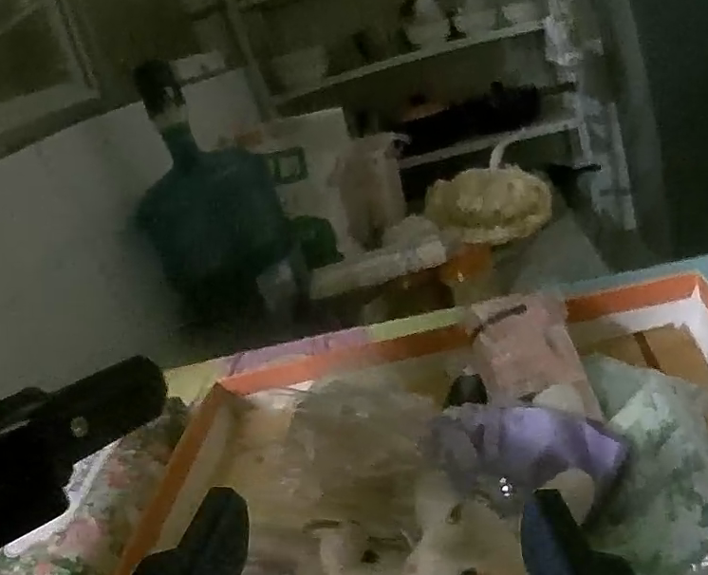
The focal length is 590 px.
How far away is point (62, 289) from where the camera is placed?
816mm

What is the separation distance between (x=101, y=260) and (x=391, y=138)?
2.680 ft

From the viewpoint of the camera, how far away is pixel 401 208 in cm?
157.4

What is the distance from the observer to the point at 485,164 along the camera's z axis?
76.14 inches

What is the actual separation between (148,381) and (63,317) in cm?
74.8

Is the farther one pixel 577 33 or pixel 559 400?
pixel 577 33

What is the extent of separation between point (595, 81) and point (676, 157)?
47.1cm

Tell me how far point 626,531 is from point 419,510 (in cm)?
7.4

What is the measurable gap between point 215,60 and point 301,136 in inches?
21.68

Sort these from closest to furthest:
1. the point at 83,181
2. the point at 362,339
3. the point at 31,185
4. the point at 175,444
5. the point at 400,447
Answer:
the point at 400,447 < the point at 175,444 < the point at 362,339 < the point at 31,185 < the point at 83,181

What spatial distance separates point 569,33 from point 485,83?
1.415 ft

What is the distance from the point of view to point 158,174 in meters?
1.178

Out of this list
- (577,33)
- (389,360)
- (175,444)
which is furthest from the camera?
(577,33)

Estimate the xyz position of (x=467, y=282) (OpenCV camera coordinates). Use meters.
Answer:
(0.192, -0.010, 0.981)

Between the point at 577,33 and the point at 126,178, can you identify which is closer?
the point at 126,178

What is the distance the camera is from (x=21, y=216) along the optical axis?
759mm

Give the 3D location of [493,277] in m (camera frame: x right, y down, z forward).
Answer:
(0.243, -0.019, 1.001)

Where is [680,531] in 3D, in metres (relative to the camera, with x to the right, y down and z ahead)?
(0.089, 0.065, 0.132)

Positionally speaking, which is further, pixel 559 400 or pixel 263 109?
pixel 263 109

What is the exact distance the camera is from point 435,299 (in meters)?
1.019

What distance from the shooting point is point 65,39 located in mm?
1092

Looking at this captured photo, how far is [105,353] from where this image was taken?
0.876 metres

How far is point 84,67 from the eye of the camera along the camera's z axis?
114.3cm
